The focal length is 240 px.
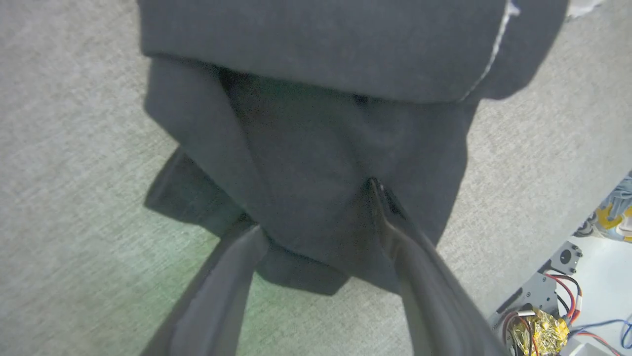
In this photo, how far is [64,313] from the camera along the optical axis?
0.082 metres

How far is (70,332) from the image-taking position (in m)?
0.083

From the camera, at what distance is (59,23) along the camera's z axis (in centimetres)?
7.1

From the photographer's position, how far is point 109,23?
3.04 inches

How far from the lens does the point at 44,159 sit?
7.5 centimetres

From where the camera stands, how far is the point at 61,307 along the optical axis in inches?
3.21

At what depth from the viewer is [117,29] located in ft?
0.259

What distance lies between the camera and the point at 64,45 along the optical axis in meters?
0.073
